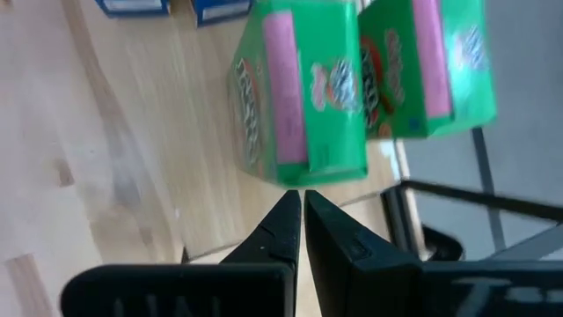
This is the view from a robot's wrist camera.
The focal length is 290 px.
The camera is 10 in above the table.
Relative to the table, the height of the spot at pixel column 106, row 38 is 0 in.
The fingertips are 6 in off the table.
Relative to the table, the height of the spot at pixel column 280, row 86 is 6 in.
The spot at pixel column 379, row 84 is 5 in above the table.
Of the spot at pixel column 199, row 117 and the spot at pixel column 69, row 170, the spot at pixel column 199, row 117 is higher.
